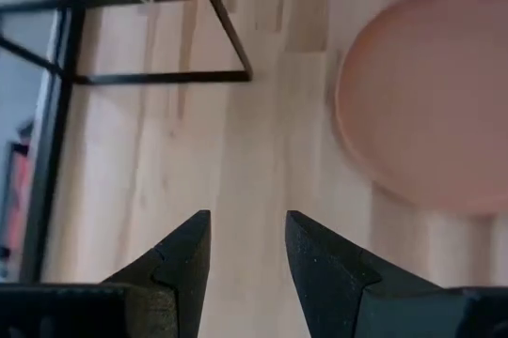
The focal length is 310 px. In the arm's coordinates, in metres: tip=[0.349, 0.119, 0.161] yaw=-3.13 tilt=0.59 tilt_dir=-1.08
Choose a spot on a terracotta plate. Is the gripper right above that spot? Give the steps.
Terracotta plate: pixel (430, 87)
Where the gripper would land: (293, 223)
Gap right in the image ≈ 0.118 m
Gap up in the image ≈ 0.112 m
Image right, in the arm's axes = (cos(yaw), sin(yaw)) = (cos(-3.13), sin(-3.13)) = (-1.000, -0.012)
Image up, in the arm's axes = (-sin(yaw), cos(yaw)) = (0.012, -1.000)
Move = gap right × image right + gap up × image up = 0.118 × (-1.000, -0.012) + 0.112 × (0.012, -1.000) = (-0.117, -0.113) m
Goal = tip + move = (0.349, 0.119) + (-0.117, -0.113) = (0.232, 0.006) m
Length of the move = √((-0.117)² + (-0.113)²) = 0.163 m
Lined up (within 0.02 m)? 0.163 ≥ 0.02, so no
